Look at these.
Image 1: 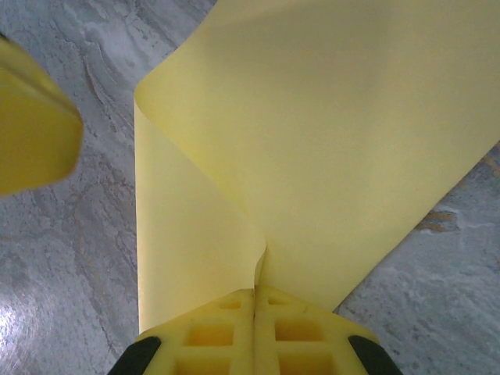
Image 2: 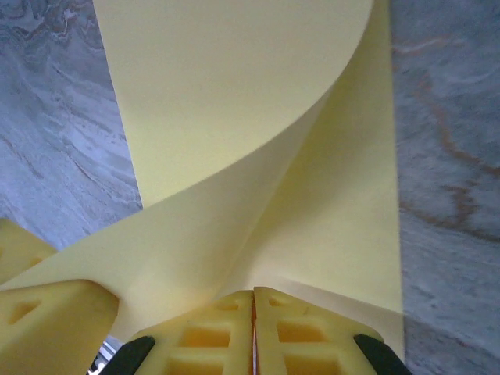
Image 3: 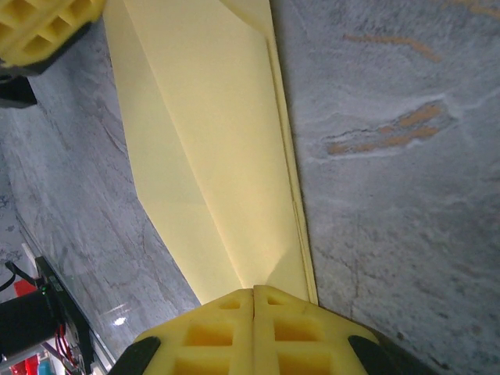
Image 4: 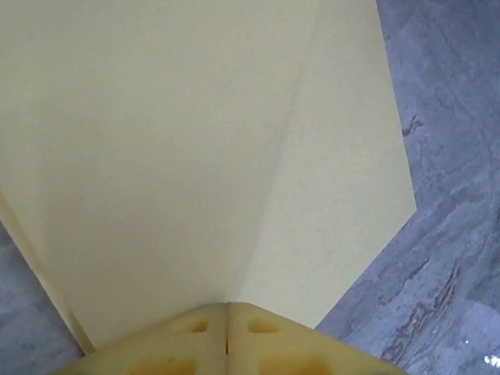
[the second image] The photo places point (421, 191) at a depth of 6.8 centimetres.
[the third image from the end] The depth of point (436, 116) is 6.1 centimetres.
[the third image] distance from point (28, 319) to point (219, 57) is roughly 39.9 centimetres
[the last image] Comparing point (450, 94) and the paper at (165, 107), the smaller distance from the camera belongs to the paper at (165, 107).
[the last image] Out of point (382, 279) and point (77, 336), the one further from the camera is point (382, 279).
